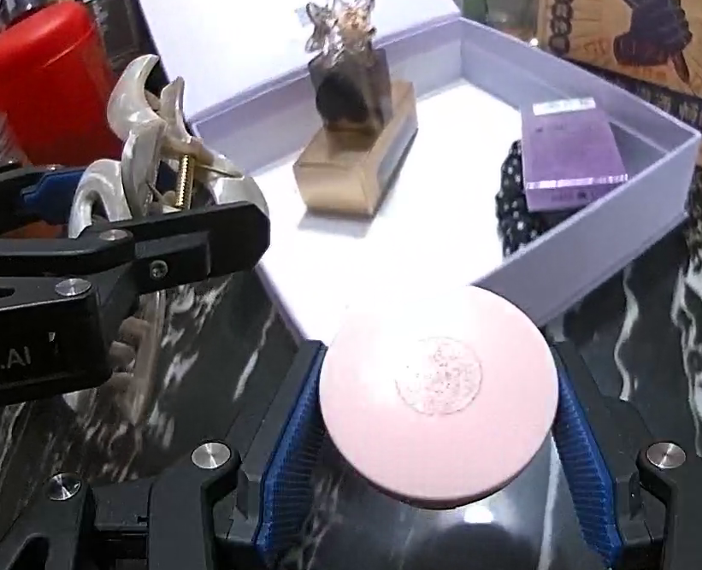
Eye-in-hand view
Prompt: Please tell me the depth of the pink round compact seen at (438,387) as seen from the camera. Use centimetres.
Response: 10.3

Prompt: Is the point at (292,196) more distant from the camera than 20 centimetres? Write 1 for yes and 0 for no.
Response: 1

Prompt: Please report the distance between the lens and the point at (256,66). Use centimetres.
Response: 33.6

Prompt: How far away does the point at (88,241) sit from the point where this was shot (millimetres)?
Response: 106

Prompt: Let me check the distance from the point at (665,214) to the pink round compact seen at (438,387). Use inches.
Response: 8.4

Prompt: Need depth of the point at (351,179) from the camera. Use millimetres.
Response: 290

